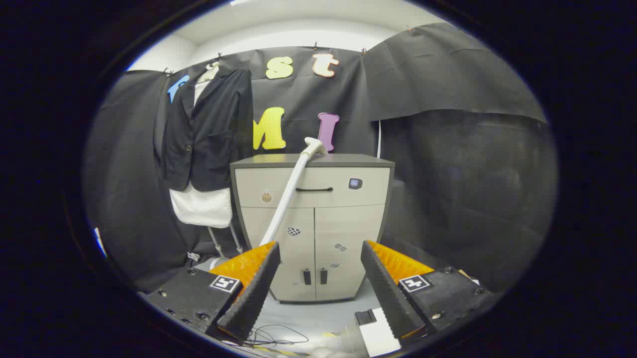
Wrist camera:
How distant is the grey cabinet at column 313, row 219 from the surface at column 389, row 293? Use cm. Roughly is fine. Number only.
46

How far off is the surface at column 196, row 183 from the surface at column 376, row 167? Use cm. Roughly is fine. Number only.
66

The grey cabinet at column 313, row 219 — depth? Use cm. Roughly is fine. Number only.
52

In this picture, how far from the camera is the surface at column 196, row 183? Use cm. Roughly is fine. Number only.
48

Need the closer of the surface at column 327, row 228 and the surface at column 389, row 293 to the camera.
surface at column 389, row 293

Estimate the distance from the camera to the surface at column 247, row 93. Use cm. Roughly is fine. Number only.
52

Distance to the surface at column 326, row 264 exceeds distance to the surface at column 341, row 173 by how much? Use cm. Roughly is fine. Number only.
14

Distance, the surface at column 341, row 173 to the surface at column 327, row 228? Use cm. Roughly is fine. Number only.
23

